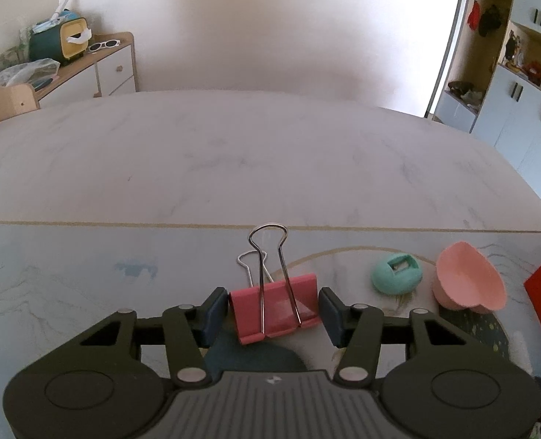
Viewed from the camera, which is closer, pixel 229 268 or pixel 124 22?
pixel 229 268

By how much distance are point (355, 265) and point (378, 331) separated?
0.420 feet

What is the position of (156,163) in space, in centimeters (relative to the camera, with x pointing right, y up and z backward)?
(-12.5, 6.2, -28.0)

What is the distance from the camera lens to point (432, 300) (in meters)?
0.178

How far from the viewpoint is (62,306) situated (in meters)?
0.155

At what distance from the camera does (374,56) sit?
0.898 metres

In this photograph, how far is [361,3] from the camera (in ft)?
2.454

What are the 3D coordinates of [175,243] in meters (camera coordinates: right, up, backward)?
(-0.075, -0.018, -0.208)

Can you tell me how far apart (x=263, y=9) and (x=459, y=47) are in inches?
94.68

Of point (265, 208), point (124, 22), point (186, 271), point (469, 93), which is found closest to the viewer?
point (186, 271)

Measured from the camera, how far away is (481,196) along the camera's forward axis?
29.9cm

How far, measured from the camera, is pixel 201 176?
269 mm

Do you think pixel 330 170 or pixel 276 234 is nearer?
pixel 276 234

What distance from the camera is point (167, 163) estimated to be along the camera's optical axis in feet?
0.926

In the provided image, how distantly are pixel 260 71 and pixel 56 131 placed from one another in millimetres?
819

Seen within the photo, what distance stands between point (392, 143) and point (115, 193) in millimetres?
361

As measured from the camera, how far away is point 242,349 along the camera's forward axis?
6.00 inches

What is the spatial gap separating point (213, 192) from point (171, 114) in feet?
0.660

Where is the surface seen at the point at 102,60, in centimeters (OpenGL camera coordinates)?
(-52.0, 49.9, -62.8)

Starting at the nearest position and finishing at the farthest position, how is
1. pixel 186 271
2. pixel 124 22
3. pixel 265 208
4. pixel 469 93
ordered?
pixel 186 271
pixel 265 208
pixel 124 22
pixel 469 93

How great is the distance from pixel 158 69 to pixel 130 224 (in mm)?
979

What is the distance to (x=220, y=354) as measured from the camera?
0.150 m

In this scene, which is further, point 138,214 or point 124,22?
point 124,22
